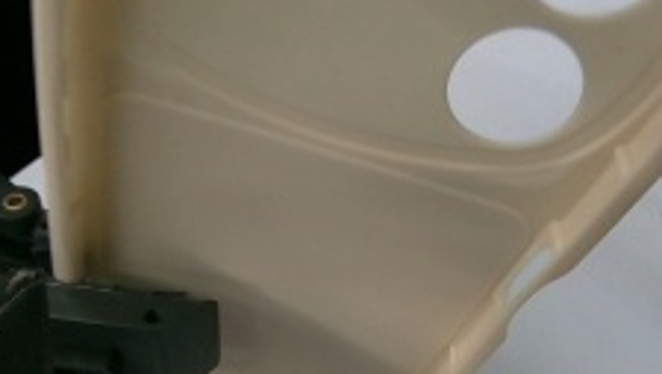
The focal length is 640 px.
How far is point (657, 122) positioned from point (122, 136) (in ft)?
0.255

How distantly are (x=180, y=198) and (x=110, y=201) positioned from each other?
0.036ft

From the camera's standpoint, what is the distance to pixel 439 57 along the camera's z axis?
0.080m

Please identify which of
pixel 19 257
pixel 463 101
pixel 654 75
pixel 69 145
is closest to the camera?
pixel 654 75

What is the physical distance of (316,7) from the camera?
7.7 centimetres

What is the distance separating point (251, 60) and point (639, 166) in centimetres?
5.0

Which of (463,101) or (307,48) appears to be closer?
(307,48)

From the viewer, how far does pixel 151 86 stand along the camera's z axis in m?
0.097

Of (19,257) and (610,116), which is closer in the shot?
(610,116)

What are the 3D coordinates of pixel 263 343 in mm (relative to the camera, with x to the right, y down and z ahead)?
(-14, 33, 133)

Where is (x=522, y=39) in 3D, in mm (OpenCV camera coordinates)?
(89, -68, 309)

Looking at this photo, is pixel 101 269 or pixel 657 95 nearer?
pixel 657 95

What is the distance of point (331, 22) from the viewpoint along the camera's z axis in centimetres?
7.8

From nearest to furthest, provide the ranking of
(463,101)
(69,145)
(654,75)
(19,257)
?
(654,75) → (69,145) → (19,257) → (463,101)

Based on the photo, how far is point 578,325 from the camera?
20.6 centimetres

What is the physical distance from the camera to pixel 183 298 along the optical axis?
0.104 m

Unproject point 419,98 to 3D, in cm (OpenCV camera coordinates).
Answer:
(1.1, -1.1, 8.3)

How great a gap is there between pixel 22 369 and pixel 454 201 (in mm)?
65

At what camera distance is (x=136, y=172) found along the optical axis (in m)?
0.100

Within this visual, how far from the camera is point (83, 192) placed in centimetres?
10.1

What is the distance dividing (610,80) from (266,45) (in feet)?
0.138

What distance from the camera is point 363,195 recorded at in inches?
3.67
